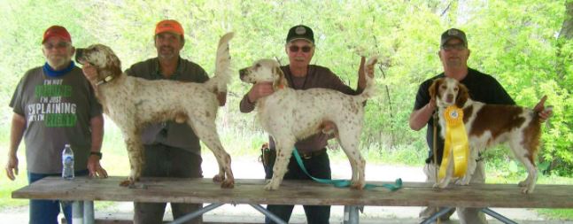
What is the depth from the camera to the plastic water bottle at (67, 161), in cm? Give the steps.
Edge pixels: (68, 144), (68, 179)
Real span across the view ≈ 29.2 cm
Span in the image = 179 - 144 = 35 px
Focal length ≈ 440 px
Depth = focal length · real span / span in the image = 440 · 29.2 / 35 = 367.1 cm
